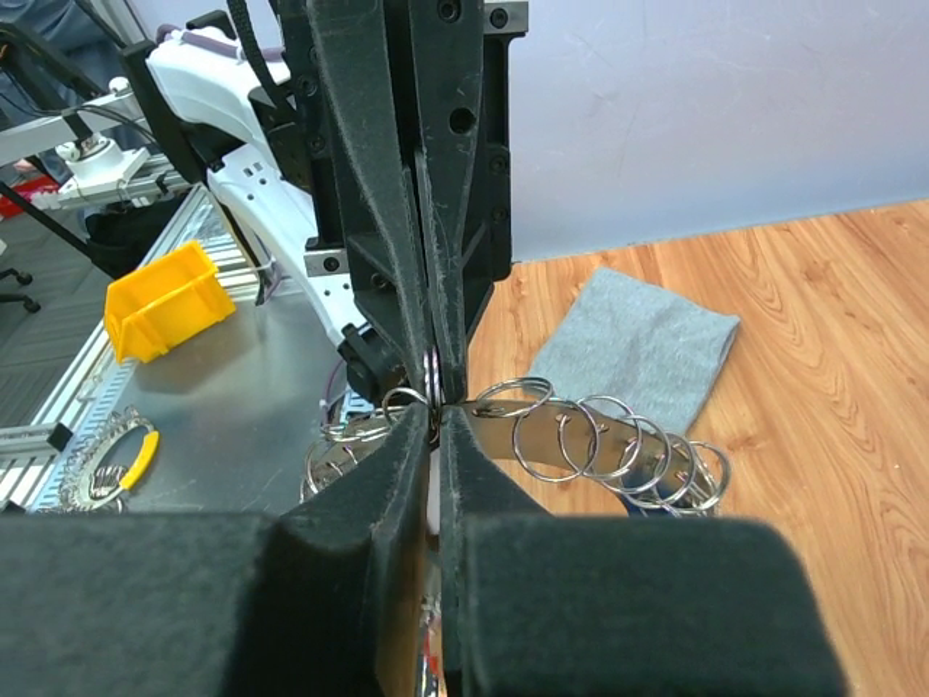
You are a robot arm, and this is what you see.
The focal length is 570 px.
Operator: Sorting the image centre and the yellow bin @ column 169, row 296 by x ascending, which comes first, the object or the centre?
Robot: the object
Operator: If the camera were level and pointing due south, would the grey cloth @ column 640, row 341 be toward the west or east?
Robot: west
